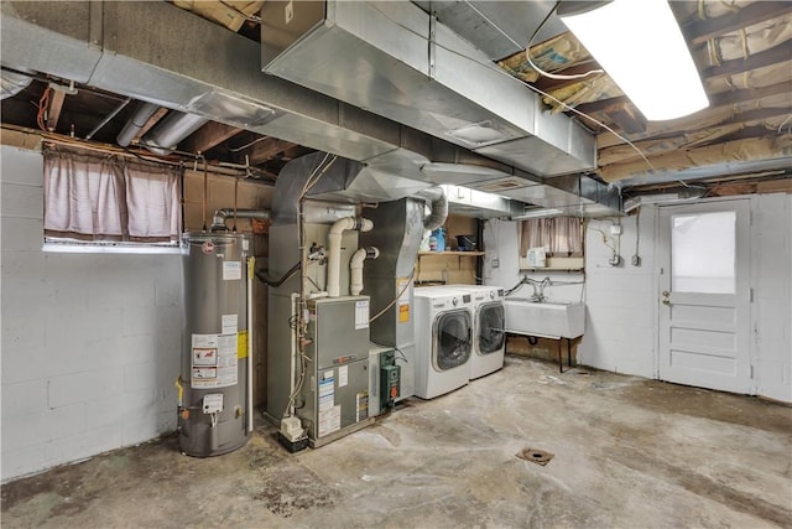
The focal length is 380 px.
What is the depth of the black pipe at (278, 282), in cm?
318.9
